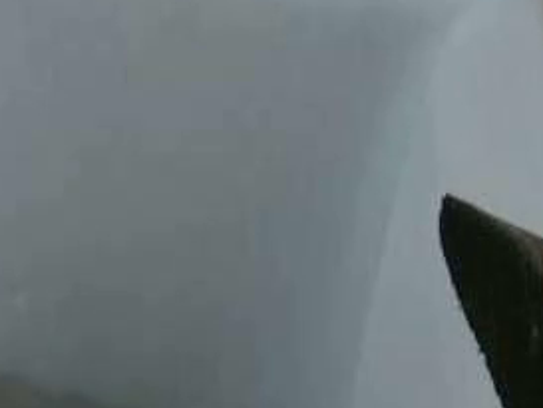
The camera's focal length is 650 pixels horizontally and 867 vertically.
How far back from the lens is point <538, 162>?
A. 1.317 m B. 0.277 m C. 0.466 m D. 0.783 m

C

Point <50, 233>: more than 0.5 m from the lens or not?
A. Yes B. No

A

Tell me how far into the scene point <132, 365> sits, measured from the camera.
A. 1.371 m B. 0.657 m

B

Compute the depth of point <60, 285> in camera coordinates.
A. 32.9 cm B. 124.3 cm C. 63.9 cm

C

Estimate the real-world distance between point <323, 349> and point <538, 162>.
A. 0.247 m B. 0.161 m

A

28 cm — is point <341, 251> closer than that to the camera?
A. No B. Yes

A

